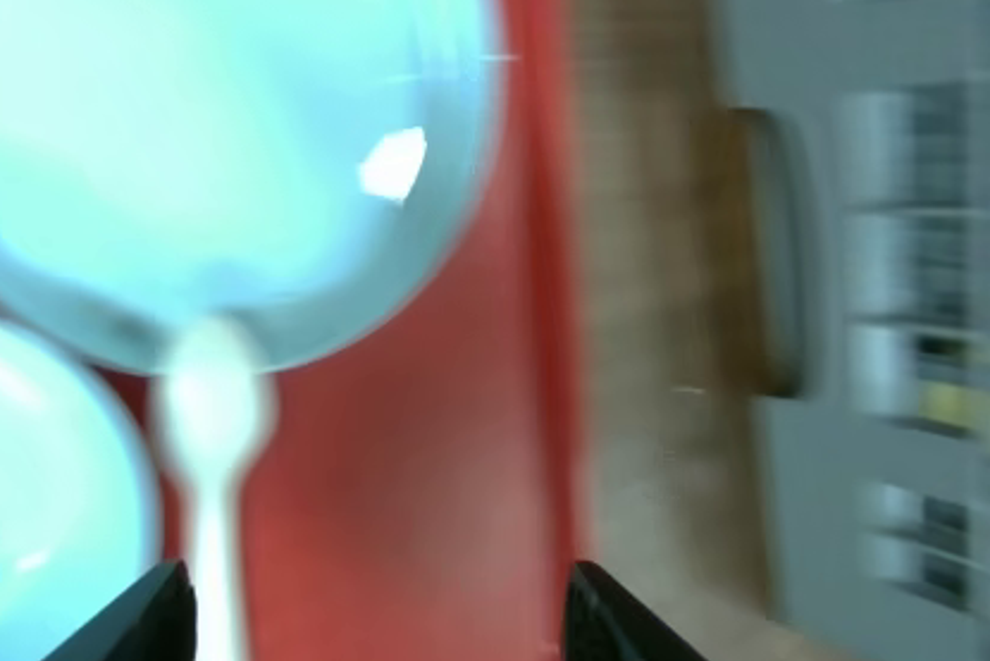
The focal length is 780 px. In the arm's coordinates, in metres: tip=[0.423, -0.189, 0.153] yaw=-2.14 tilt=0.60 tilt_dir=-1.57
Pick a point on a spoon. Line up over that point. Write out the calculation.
Spoon: at (211, 392)
Spot straight below the gripper: (123, 376)
Offset right in the picture ≈ 0.020 m
Offset up in the picture ≈ -0.003 m
Picture right, in the arm's axes = (cos(yaw), sin(yaw)) = (cos(-2.14), sin(-2.14)) = (-0.539, -0.842)
Picture up, in the arm's axes = (-sin(yaw), cos(yaw)) = (0.842, -0.539)
Move = offset right × picture right + offset up × picture up = 0.020 × (-0.539, -0.842) + (-0.003) × (0.842, -0.539) = (-0.013, -0.015) m
New position = tip + move = (0.423, -0.189) + (-0.013, -0.015) = (0.410, -0.204) m
Distance to move = √((-0.013)² + (-0.015)²) = 0.01985 m
Lined up before the move (within 0.02 m)? 0.01985 < 0.02, so yes
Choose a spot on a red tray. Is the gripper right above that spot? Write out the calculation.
Red tray: at (413, 492)
Spot straight below the gripper: (123, 376)
Offset right in the picture ≈ 0.107 m
Offset up in the picture ≈ -0.058 m
Picture right, in the arm's axes = (cos(yaw), sin(yaw)) = (cos(-2.14), sin(-2.14)) = (-0.539, -0.842)
Picture up, in the arm's axes = (-sin(yaw), cos(yaw)) = (0.842, -0.539)
Move = offset right × picture right + offset up × picture up = 0.107 × (-0.539, -0.842) + (-0.058) × (0.842, -0.539) = (-0.107, -0.059) m
New position = tip + move = (0.423, -0.189) + (-0.107, -0.059) = (0.316, -0.248) m
Distance to move = √((-0.107)² + (-0.059)²) = 0.122 m
Lined up (within 0.02 m)? 0.122 ≥ 0.02, so no
